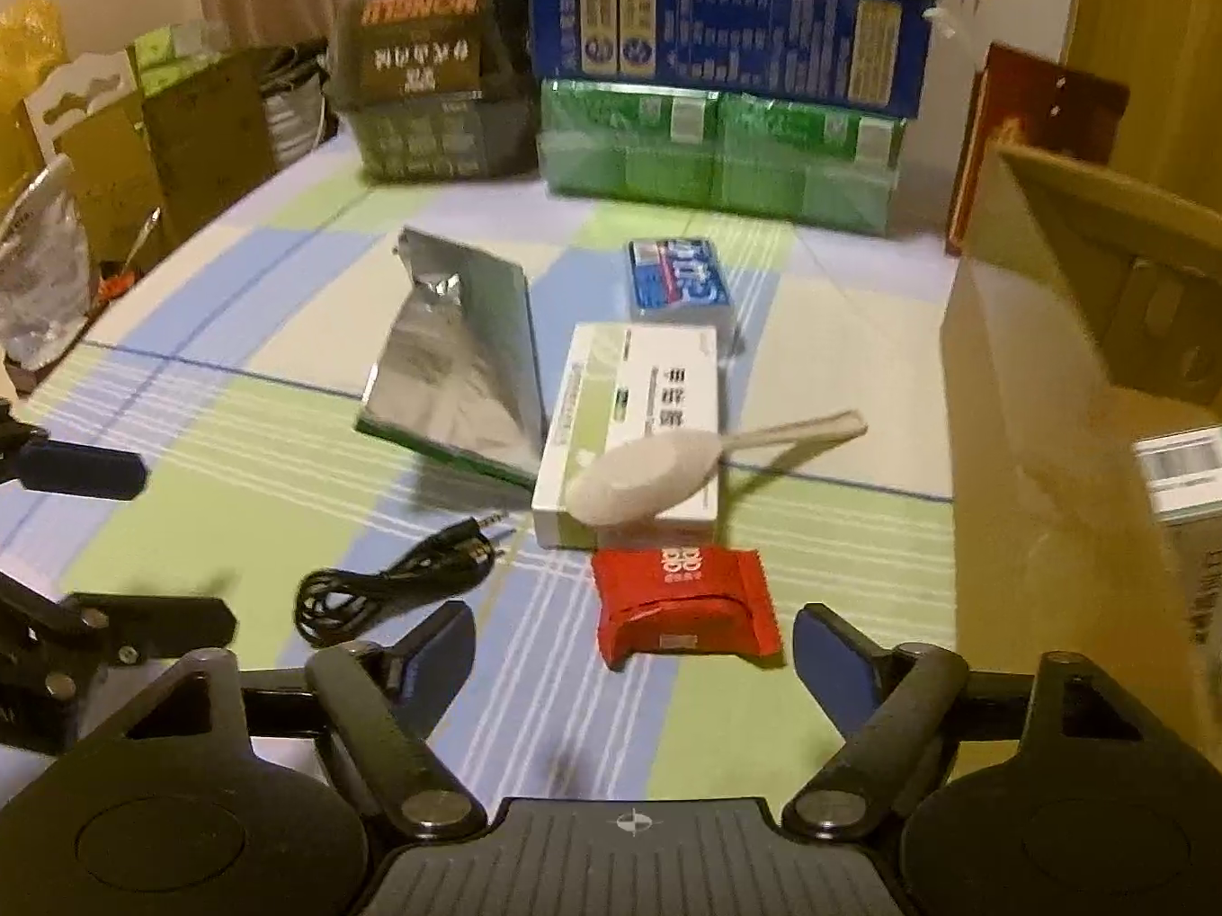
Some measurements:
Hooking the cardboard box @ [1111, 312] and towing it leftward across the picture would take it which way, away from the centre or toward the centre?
toward the centre
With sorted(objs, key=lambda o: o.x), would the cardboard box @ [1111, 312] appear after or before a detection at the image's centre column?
after
